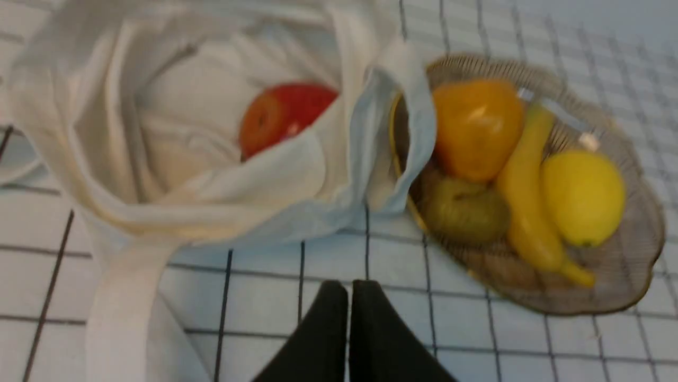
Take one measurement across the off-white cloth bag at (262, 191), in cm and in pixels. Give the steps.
Physical span ≈ 19.0 cm
Opposite edges: (63, 191), (406, 191)
Apparent span = 406 - 63 = 343 px
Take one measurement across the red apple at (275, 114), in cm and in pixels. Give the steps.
Physical span ≈ 6.4 cm
Opposite edges: (239, 133), (329, 88)
Apparent span = √((329 - 239)² + (133 - 88)²) = 101 px
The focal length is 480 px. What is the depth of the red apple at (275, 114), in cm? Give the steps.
Depth = focal length · physical span / apparent span = 480 · 6.4 / 101 = 30.4 cm
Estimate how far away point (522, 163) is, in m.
0.384
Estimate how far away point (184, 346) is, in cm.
26.9
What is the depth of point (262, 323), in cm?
29.1
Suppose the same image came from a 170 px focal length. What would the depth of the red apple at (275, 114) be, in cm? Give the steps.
Depth = focal length · physical span / apparent span = 170 · 6.4 / 101 = 10.8 cm
